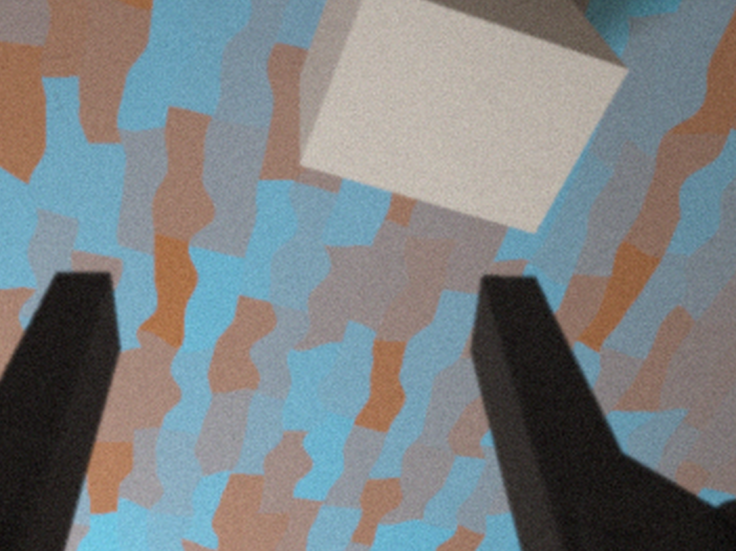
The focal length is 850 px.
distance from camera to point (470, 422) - 28.0 cm
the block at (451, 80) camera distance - 16.0 cm
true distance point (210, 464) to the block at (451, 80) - 17.3 cm
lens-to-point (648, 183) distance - 23.0 cm
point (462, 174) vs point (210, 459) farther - point (210, 459)
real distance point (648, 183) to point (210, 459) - 16.2 cm
